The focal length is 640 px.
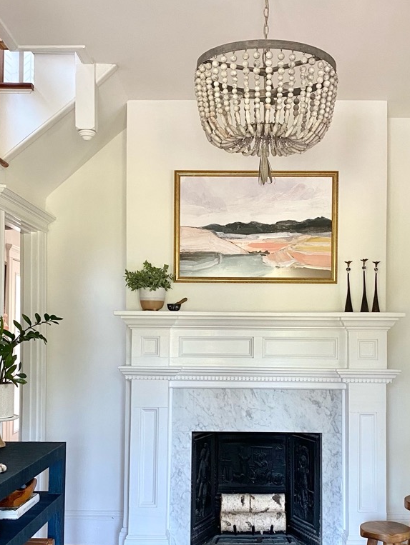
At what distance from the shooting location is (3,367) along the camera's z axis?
115 inches

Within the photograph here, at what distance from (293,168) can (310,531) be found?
2.32m

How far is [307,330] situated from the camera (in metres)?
3.91

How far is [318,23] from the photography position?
3070 millimetres

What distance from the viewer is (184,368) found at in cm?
385

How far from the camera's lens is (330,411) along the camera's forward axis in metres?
3.94

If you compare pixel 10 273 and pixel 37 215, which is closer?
pixel 37 215

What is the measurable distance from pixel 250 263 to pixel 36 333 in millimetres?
1558

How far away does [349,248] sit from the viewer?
160 inches

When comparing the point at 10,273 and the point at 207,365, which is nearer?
the point at 207,365

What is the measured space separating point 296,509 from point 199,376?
1135 mm

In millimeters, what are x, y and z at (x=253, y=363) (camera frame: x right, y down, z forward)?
(299, 560, 3893)

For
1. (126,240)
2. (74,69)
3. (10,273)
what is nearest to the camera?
(74,69)

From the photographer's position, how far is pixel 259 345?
3907 millimetres

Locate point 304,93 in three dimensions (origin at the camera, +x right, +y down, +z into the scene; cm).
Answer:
(35, -62, 229)

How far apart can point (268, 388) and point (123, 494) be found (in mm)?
1176

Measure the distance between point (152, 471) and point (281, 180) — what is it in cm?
199

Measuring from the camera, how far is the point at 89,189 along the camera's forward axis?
4.50 m

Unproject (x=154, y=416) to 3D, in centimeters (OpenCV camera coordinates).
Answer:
(-31, 88, 383)

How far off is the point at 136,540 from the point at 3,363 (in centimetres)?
150

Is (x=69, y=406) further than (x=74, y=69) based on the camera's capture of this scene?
Yes

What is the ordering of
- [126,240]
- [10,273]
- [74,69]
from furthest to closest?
1. [10,273]
2. [126,240]
3. [74,69]

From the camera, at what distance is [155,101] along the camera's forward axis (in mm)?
4177
